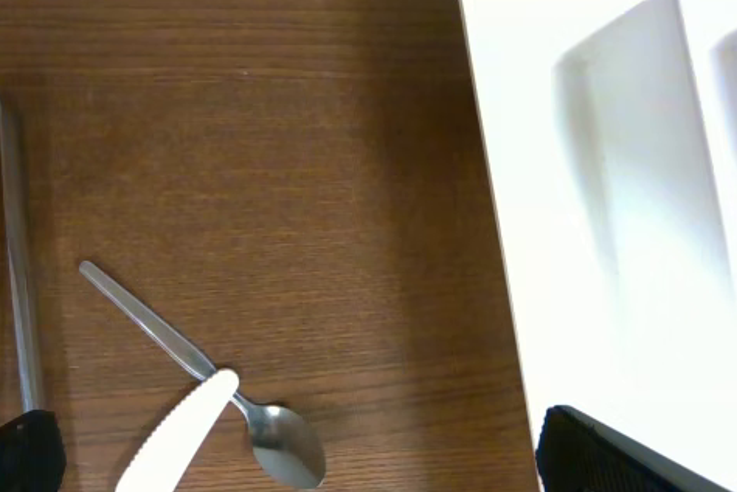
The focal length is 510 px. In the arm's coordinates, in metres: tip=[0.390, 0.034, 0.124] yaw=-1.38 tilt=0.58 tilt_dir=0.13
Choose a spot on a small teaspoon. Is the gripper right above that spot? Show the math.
Small teaspoon: pixel (287, 446)
Spot straight below the gripper: (290, 367)
Error right in the picture ~ 0.000 m
Error up in the picture ~ -0.034 m
Picture right, in the arm's axes = (cos(yaw), sin(yaw)) = (cos(-1.38), sin(-1.38)) = (0.190, -0.982)
Picture up, in the arm's axes = (-sin(yaw), cos(yaw)) = (0.982, 0.190)
Move = error right * picture right + error up * picture up = 0.000 * (0.190, -0.982) + (-0.034) * (0.982, 0.190) = (-0.033, -0.006) m
New position = tip + move = (0.390, 0.034) + (-0.033, -0.006) = (0.357, 0.028) m
Length of the move = sqrt((-0.033)**2 + (-0.006)**2) = 0.034 m
Lined up (within 0.02 m)? 0.034 >= 0.02, so no
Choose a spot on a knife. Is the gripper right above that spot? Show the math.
Knife: pixel (171, 458)
Spot straight below the gripper: (290, 367)
Error right in the picture ~ -0.051 m
Error up in the picture ~ -0.039 m
Picture right, in the arm's axes = (cos(yaw), sin(yaw)) = (cos(-1.38), sin(-1.38)) = (0.190, -0.982)
Picture up, in the arm's axes = (-sin(yaw), cos(yaw)) = (0.982, 0.190)
Move = error right * picture right + error up * picture up = -0.051 * (0.190, -0.982) + (-0.039) * (0.982, 0.190) = (-0.048, 0.043) m
New position = tip + move = (0.390, 0.034) + (-0.048, 0.043) = (0.342, 0.077) m
Length of the move = sqrt((-0.048)**2 + 0.043**2) = 0.064 m
Lined up (within 0.02 m)? 0.064 >= 0.02, so no
